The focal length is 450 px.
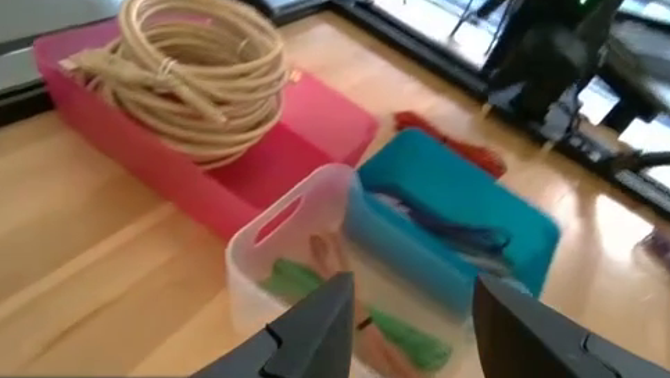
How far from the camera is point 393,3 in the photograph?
2.742 ft

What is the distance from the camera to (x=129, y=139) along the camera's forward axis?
1.232 feet

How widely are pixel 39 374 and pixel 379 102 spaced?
46.6 centimetres

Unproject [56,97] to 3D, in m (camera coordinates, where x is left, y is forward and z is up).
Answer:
(0.239, 0.408, 0.077)

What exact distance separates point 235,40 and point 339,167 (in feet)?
0.585

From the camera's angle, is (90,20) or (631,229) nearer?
(631,229)

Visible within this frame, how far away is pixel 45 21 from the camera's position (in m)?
1.925

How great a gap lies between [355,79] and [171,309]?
40.9cm

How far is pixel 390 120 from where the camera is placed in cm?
58.5

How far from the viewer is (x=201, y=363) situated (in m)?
0.309

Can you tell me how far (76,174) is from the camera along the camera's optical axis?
0.392 meters

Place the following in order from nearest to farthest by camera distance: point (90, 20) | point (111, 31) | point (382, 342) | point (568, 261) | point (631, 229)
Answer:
1. point (382, 342)
2. point (111, 31)
3. point (568, 261)
4. point (631, 229)
5. point (90, 20)

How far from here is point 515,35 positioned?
505mm

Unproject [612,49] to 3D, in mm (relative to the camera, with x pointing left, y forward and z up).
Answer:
(-540, 843, 272)

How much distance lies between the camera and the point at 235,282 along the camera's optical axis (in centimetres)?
28.5

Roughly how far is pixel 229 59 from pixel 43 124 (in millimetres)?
173

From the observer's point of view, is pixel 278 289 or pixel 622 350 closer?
pixel 622 350

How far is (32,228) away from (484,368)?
0.360 m

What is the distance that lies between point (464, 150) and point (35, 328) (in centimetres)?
47.0

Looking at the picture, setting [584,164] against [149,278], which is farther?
[584,164]

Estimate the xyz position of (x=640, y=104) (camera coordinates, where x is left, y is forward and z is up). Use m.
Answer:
(-0.564, 0.791, 0.156)

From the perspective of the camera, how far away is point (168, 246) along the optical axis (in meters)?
0.366

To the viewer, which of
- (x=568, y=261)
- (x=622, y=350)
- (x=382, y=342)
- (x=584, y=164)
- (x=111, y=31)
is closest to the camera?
(x=622, y=350)
